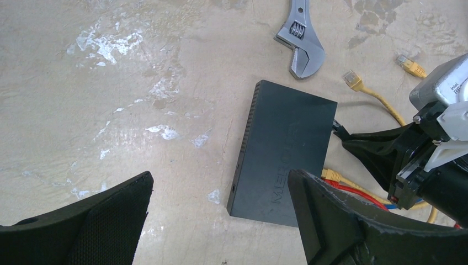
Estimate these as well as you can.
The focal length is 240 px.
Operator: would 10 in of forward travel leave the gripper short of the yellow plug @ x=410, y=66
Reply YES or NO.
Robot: NO
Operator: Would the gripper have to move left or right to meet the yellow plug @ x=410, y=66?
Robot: right
